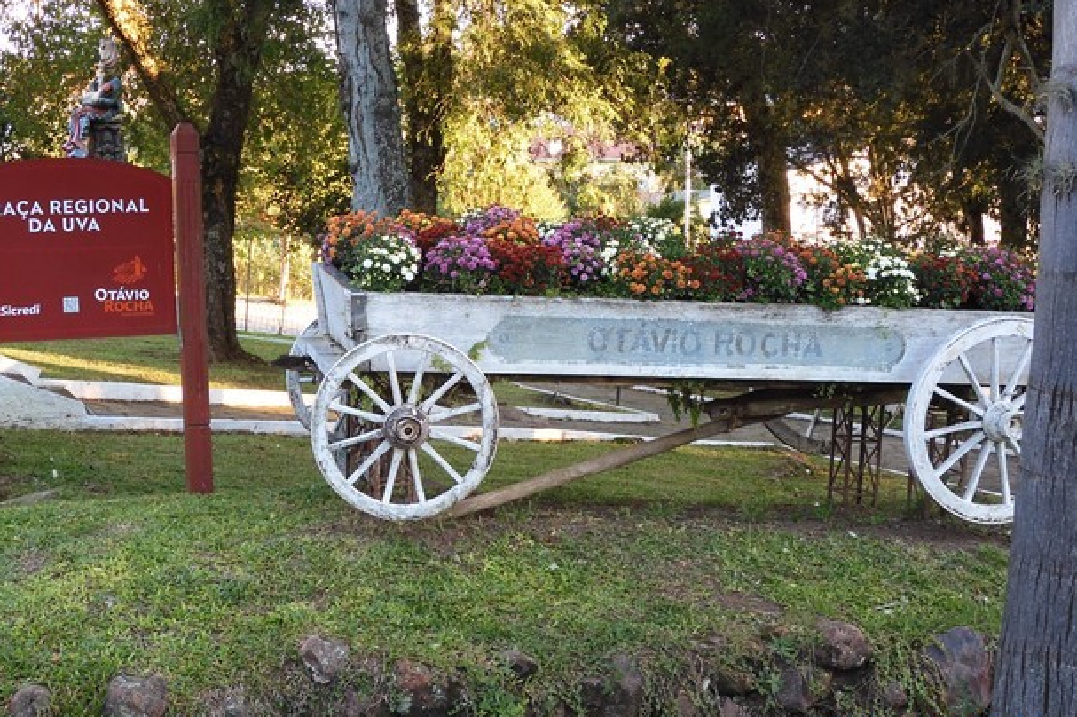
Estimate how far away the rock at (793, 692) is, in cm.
446.9
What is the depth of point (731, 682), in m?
4.410
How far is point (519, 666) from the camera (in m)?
4.258
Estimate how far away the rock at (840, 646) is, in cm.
455.9
